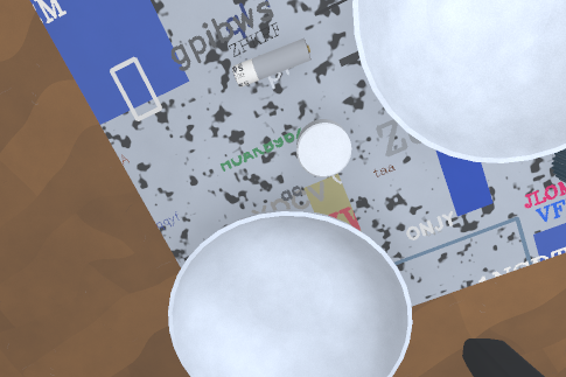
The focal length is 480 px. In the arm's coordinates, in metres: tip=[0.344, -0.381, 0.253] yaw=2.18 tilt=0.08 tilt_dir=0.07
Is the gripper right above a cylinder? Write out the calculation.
Cylinder: pixel (323, 148)
Going straight down, the gripper lands at: (276, 127)
Gap right in the image ≈ 0.032 m
Gap up in the image ≈ -0.012 m
Image right, in the arm's axes = (cos(yaw), sin(yaw)) = (cos(2.18), sin(2.18)) = (-0.572, 0.820)
Image up, in the arm's axes = (-sin(yaw), cos(yaw)) = (-0.820, -0.572)
Move = gap right × image right + gap up × image up = 0.032 × (-0.572, 0.820) + (-0.012) × (-0.820, -0.572) = (-0.008, 0.033) m
Goal = tip + move = (0.344, -0.381) + (-0.008, 0.033) = (0.336, -0.348) m
Distance to move = √((-0.008)² + 0.033²) = 0.034 m
Lined up (within 0.02 m)? 0.034 ≥ 0.02, so no
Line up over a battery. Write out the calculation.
Battery: pixel (272, 62)
Going straight down, the gripper lands at: (276, 127)
Gap right in the image ≈ -0.002 m
Gap up in the image ≈ 0.043 m
Image right, in the arm's axes = (cos(yaw), sin(yaw)) = (cos(2.18), sin(2.18)) = (-0.572, 0.820)
Image up, in the arm's axes = (-sin(yaw), cos(yaw)) = (-0.820, -0.572)
Move = gap right × image right + gap up × image up = -0.002 × (-0.572, 0.820) + 0.043 × (-0.820, -0.572) = (-0.034, -0.026) m
Goal = tip + move = (0.344, -0.381) + (-0.034, -0.026) = (0.310, -0.407) m
Distance to move = √((-0.034)² + (-0.026)²) = 0.043 m
Already lined up (within 0.02 m)? 0.043 ≥ 0.02, so no
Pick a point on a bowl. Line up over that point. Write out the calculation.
Bowl: pixel (290, 316)
Going straight down, the gripper lands at: (276, 127)
Gap right in the image ≈ 0.010 m
Gap up in the image ≈ -0.151 m
Image right, in the arm's axes = (cos(yaw), sin(yaw)) = (cos(2.18), sin(2.18)) = (-0.572, 0.820)
Image up, in the arm's axes = (-sin(yaw), cos(yaw)) = (-0.820, -0.572)
Move = gap right × image right + gap up × image up = 0.010 × (-0.572, 0.820) + (-0.151) × (-0.820, -0.572) = (0.118, 0.095) m
Goal = tip + move = (0.344, -0.381) + (0.118, 0.095) = (0.462, -0.286) m
Distance to move = √(0.118² + 0.095²) = 0.151 m
Already lined up (within 0.02 m)? 0.151 ≥ 0.02, so no
